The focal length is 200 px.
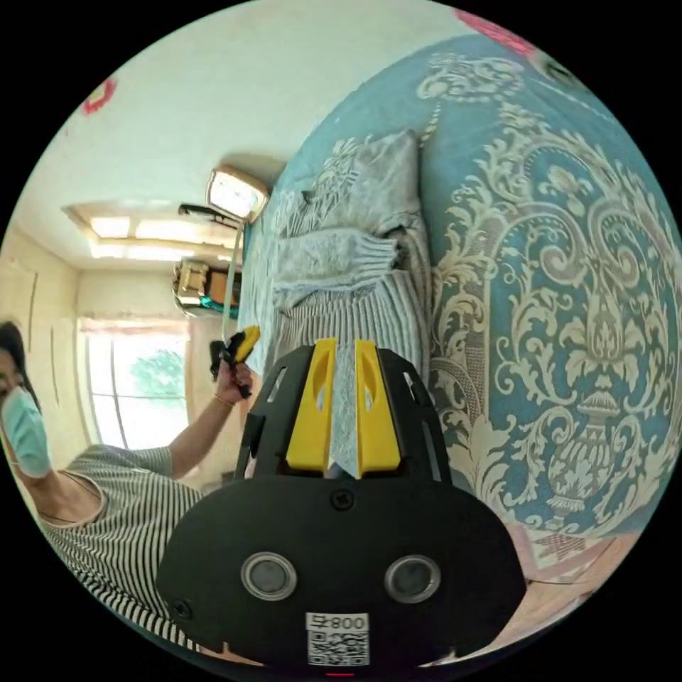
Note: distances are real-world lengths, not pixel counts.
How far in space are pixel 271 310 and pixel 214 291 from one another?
2.21 metres

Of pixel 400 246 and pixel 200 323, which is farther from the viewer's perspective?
pixel 200 323

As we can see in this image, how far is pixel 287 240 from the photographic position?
52.3cm

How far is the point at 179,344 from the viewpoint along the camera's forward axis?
8.557ft

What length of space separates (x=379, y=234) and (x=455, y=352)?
7.10 inches

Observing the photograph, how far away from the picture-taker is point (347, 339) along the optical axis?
300 mm

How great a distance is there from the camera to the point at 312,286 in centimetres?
37.6

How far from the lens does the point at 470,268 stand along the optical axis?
6.80 inches

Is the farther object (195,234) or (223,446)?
(223,446)

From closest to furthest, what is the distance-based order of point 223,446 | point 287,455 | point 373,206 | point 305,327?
point 287,455
point 373,206
point 305,327
point 223,446

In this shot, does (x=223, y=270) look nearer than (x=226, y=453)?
Yes

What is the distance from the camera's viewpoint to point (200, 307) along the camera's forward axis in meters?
2.25

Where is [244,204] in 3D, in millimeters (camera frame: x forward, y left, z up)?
(926, 586, 848)

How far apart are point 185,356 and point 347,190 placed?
3.46 meters

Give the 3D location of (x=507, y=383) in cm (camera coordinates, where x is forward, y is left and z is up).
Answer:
(14.1, -14.9, -3.3)

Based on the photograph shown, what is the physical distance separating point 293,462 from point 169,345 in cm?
373.4

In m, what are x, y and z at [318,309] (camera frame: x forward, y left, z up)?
(0.377, 0.046, 0.071)

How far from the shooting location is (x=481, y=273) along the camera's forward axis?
0.16 m

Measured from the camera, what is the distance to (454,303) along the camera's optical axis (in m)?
0.19

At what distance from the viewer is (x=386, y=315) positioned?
238mm

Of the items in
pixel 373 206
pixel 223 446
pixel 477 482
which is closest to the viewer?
pixel 477 482

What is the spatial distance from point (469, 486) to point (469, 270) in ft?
0.73

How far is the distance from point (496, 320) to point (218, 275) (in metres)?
2.93
